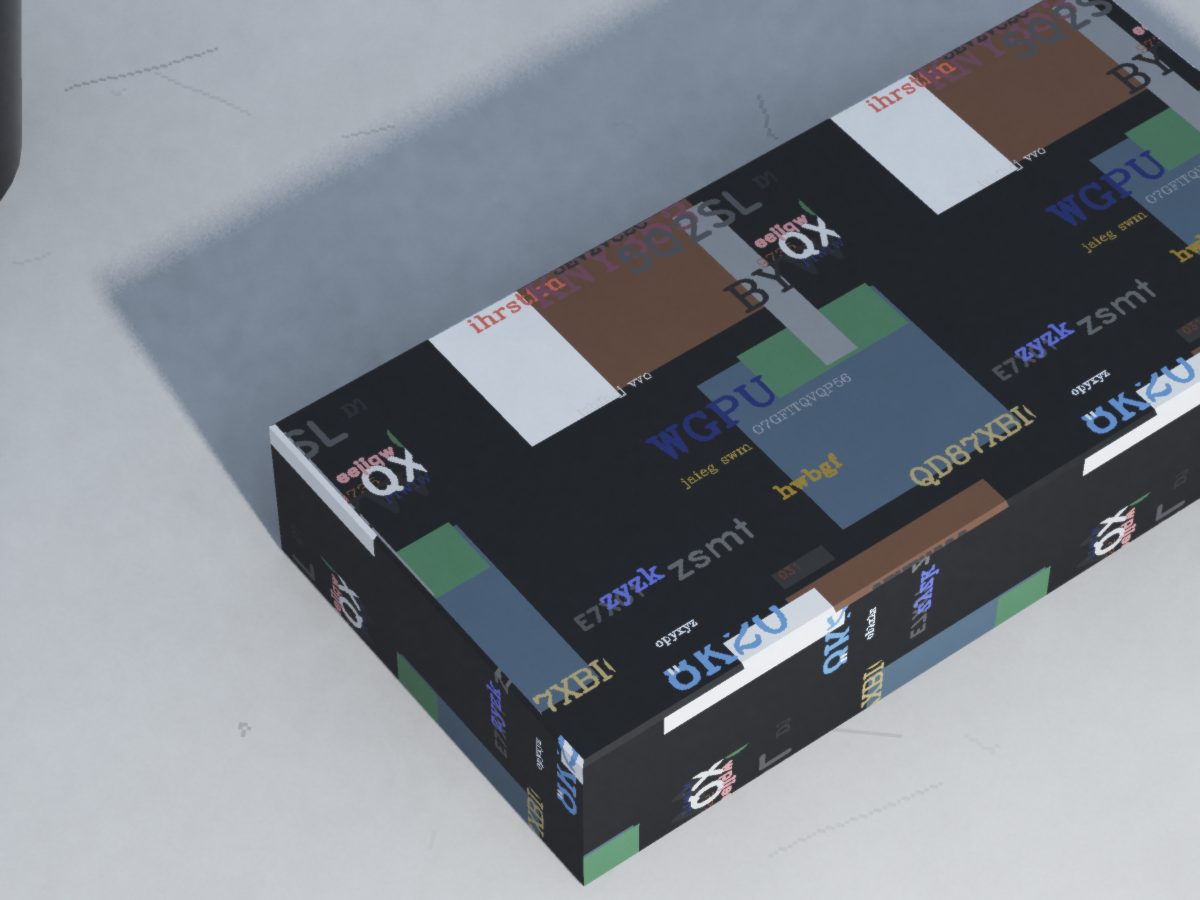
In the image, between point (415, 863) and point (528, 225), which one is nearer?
point (415, 863)

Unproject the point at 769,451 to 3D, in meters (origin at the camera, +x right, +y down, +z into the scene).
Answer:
(0.028, 0.000, 0.642)

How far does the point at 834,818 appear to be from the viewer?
63.6cm

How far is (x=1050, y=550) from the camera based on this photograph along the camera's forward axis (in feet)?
2.149

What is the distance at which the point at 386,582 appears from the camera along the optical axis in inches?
25.01

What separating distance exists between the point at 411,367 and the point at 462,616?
54 mm

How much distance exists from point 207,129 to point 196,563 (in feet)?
0.349

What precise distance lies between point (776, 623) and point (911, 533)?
2.9cm

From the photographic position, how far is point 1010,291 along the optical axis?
665 millimetres

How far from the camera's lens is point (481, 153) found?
2.411 ft

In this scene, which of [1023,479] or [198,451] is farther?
[198,451]

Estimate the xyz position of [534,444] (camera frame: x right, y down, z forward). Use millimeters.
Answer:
(-11, -1, 643)

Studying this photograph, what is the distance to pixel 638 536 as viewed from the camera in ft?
2.067

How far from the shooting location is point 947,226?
0.675 m

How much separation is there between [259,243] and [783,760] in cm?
15.2

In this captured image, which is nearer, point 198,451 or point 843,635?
point 843,635

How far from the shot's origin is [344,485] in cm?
63.7

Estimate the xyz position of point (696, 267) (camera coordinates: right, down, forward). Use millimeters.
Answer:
(17, -32, 669)

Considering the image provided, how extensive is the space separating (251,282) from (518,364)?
8.0 centimetres

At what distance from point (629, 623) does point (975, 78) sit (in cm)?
13.9

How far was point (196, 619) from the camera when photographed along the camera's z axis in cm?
66.3
